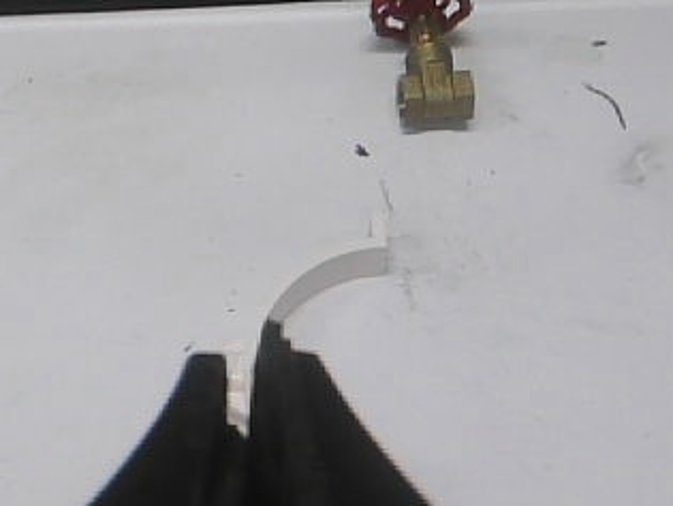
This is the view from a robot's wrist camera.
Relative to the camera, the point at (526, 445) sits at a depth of 404 millimeters.
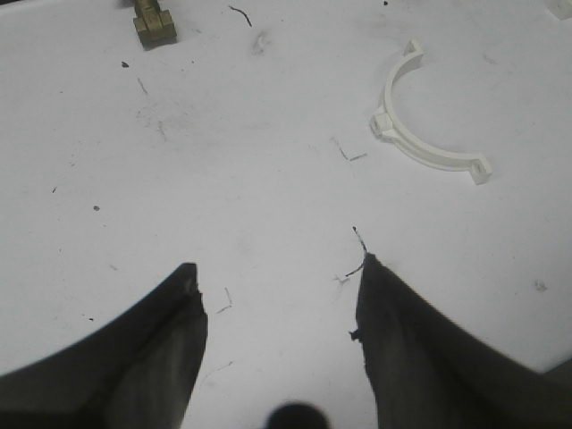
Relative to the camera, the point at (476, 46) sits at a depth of 437 millimeters.
